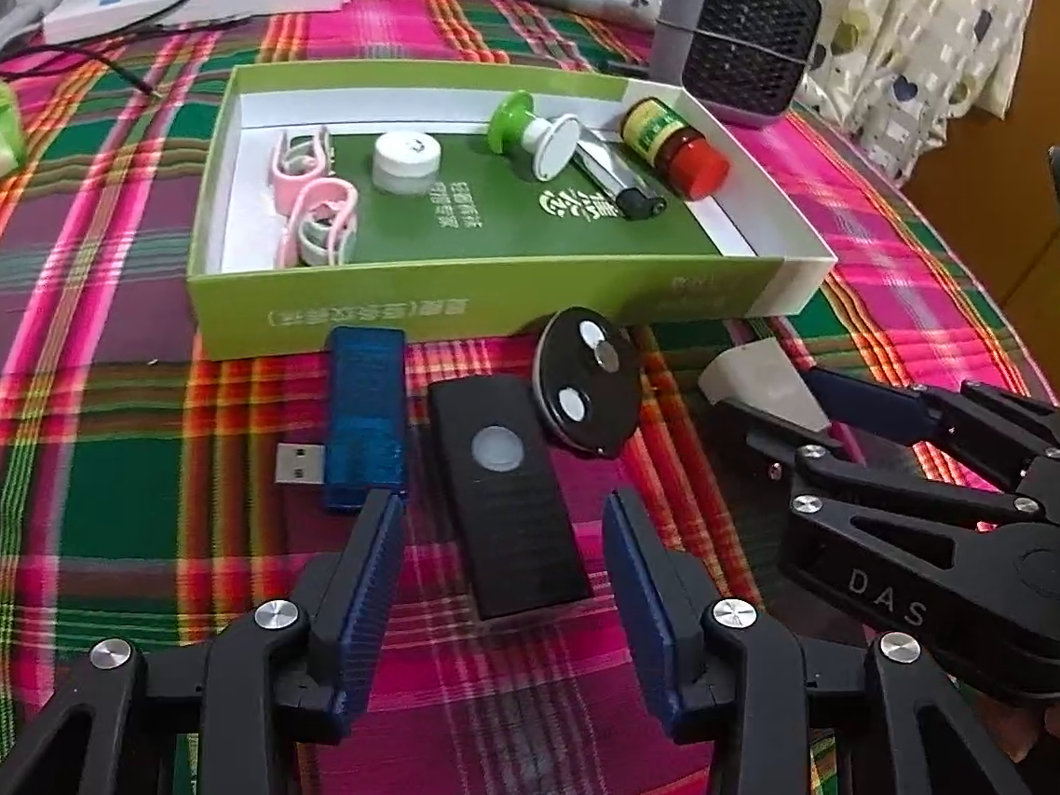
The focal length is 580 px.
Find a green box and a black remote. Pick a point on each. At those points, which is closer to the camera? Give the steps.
Green box: at (254, 308), depth: about 15.0 cm
Black remote: at (512, 523), depth: about 12.8 cm
Depths: 12.8 < 15.0
Answer: black remote
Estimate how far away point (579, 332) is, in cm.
17.1
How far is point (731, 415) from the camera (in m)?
0.170
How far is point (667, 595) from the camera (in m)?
0.083
